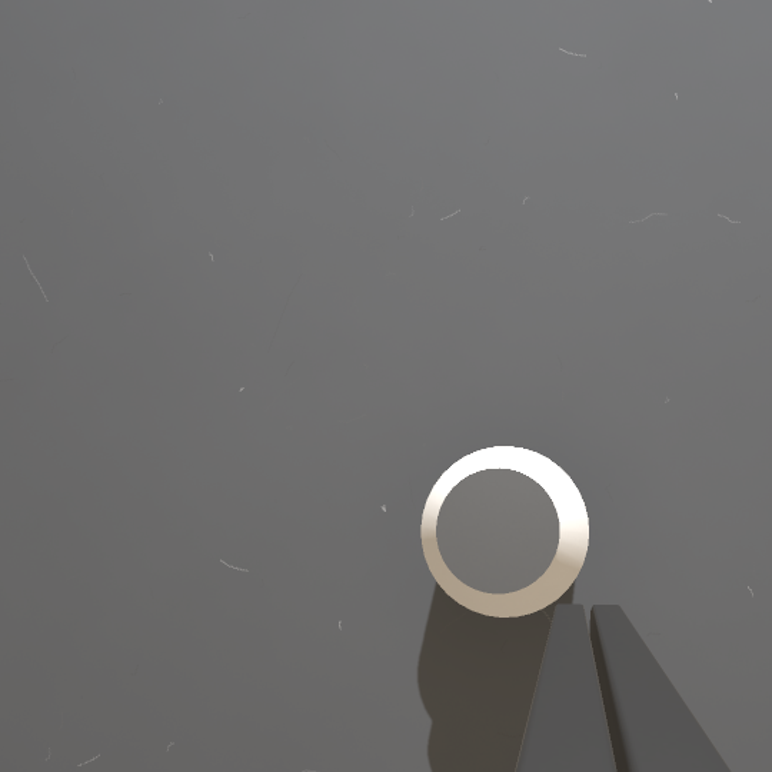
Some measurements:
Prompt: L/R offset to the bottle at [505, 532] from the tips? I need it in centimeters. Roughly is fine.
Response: 1 to the left

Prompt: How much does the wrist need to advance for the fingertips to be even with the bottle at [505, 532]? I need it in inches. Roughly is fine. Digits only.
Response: 3

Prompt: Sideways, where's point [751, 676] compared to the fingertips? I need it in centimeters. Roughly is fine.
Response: 7 to the right

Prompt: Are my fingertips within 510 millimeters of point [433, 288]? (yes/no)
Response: yes

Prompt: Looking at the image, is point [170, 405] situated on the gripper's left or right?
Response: left

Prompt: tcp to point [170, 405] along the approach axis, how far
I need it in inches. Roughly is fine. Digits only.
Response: 8

